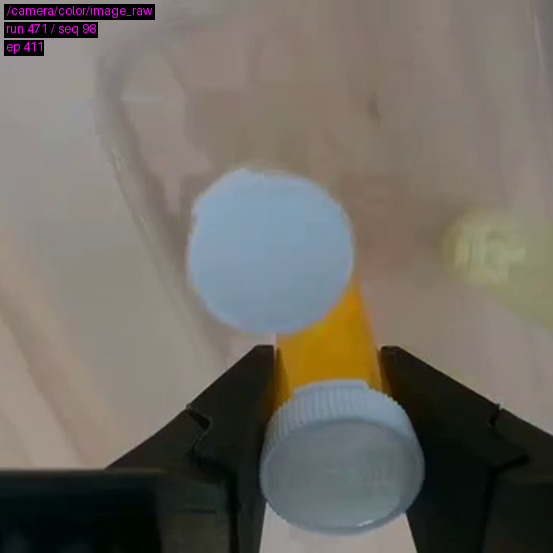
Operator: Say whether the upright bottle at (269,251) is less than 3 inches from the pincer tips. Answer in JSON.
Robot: {"estimate": true}
